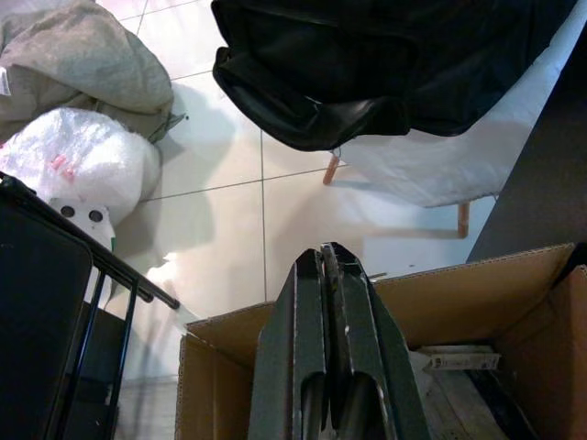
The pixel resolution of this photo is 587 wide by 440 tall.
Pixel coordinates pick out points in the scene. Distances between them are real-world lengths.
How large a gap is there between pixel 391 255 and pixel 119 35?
0.92 m

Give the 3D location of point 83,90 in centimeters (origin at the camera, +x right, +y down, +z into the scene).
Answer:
(-54.4, -32.1, 95.8)

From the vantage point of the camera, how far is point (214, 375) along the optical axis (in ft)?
1.51

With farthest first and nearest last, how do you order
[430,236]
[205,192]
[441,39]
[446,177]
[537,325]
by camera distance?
[205,192] > [430,236] > [446,177] > [537,325] > [441,39]

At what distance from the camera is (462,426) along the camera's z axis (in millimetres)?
581

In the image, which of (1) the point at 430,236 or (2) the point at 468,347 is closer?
(2) the point at 468,347

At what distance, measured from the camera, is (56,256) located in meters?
0.55

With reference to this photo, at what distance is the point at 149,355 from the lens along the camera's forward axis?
2.795ft

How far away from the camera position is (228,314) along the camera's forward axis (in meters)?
0.40

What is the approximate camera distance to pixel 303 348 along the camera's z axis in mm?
69

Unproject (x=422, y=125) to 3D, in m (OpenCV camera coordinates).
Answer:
(0.160, -0.116, 0.480)

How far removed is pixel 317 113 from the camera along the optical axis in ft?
1.73

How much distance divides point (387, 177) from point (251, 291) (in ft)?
1.39

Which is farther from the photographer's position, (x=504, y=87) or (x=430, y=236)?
(x=430, y=236)

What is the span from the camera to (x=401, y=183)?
0.67m

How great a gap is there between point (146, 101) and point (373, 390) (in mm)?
1152

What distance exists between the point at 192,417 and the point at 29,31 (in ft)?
3.75

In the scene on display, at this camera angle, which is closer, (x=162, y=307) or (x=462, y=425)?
(x=462, y=425)

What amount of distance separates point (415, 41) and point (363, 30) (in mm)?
56

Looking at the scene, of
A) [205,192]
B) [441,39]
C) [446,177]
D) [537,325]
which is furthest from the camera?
[205,192]

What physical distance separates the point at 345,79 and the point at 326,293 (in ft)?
1.41

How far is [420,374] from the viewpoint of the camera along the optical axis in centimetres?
62.0

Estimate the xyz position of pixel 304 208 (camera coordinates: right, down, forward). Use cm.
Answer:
(1.9, -2.0, 96.1)
